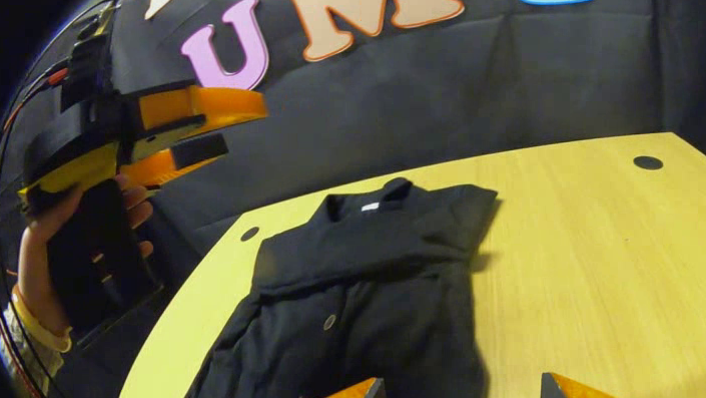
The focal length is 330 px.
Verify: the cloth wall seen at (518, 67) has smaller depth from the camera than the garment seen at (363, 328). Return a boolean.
False

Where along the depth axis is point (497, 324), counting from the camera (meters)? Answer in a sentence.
Seen from the camera, point (497, 324) lies at a depth of 0.253 meters.

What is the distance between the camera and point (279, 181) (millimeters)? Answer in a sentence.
Point (279, 181) appears at a camera distance of 903 millimeters.

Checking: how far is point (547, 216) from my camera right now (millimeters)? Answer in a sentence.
The distance from the camera to point (547, 216) is 368 millimeters.

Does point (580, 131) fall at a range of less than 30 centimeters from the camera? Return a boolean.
False

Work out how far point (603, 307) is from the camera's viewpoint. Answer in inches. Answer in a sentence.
From the viewpoint of this photo, point (603, 307) is 8.3 inches away.

